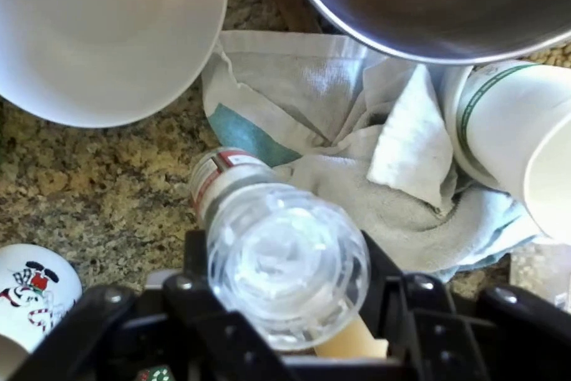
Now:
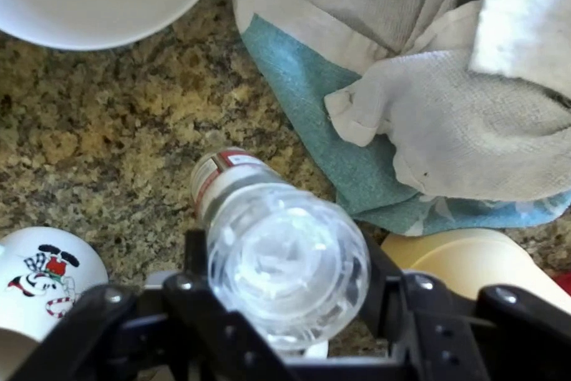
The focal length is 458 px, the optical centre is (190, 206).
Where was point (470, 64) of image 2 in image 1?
[367, 174]
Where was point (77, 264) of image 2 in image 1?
[56, 280]
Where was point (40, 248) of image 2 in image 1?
[27, 264]
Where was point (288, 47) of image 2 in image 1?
[245, 128]
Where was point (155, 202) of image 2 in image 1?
[127, 234]
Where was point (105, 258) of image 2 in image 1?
[81, 275]
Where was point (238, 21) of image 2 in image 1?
[205, 107]
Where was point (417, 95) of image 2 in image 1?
[332, 187]
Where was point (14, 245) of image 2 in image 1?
[5, 259]
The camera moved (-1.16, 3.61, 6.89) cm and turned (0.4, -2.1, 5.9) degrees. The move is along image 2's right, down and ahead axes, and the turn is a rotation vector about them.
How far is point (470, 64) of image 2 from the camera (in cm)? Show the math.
Same point in image 1: (367, 174)
Lens distortion: small
Corrected for the turn = (367, 174) rotated by (-0.4, 2.1, -5.9) degrees = (382, 158)
Parallax in y = 158 - 64 = 94 px
Pixels from centre = 158 - 206 = -48 px
Depth = (focal length × move down - pixels from centre × move ahead) / parallax = (458 × 3.61 - (-48) × 6.89) / 94 = (1653.38 - (-330.72)) / 94 = 1984.1 / 94 = 21.1 cm
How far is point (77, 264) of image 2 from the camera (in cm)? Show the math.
Same point in image 1: (56, 280)
Lens distortion: small
Corrected for the turn = (56, 280) rotated by (-0.4, 2.1, -5.9) degrees = (82, 295)
Parallax in y = 295 - 264 = 31 px
Pixels from centre = 295 - 206 = 89 px
Depth = (focal length × move down - pixels from centre × move ahead) / parallax = (458 × 3.61 - 89 × 6.89) / 31 = (1653.38 - 613.21) / 31 = 1040.17 / 31 = 33.6 cm
